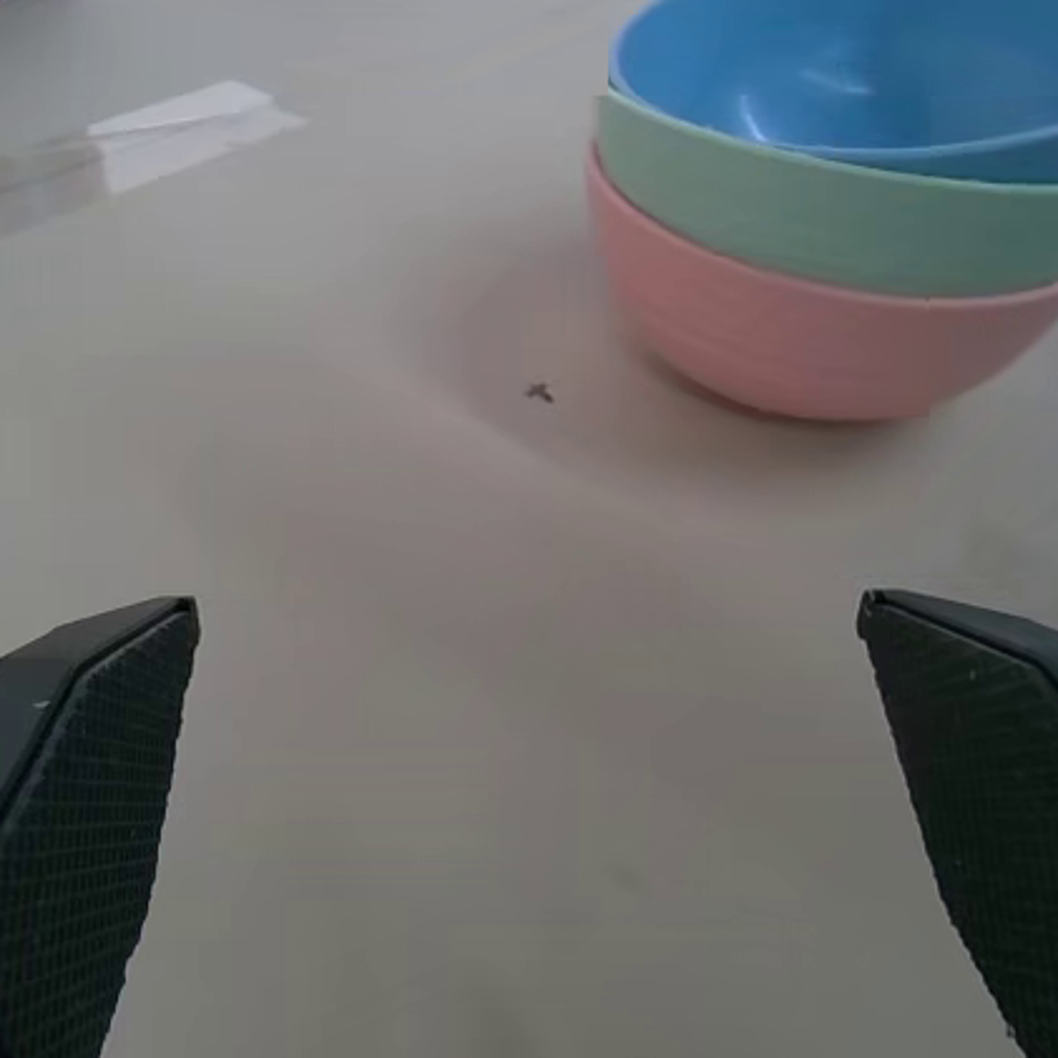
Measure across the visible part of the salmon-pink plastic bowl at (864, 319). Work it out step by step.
Actual span ≈ 9.8 cm
Edge pixels: (607, 262), (1017, 354)
Apparent span = √((1017 − 607)² + (354 − 262)²) = 420 px
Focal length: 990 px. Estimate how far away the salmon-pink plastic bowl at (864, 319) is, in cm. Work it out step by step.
Depth = focal length × actual span / apparent span = 990 × 9.8 / 420 = 23.1 cm
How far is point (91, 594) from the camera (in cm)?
21.2
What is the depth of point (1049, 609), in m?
0.215
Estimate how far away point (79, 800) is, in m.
0.071
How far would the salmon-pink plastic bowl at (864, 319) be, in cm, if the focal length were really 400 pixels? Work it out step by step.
Depth = focal length × actual span / apparent span = 400 × 9.8 / 420 = 9.3 cm
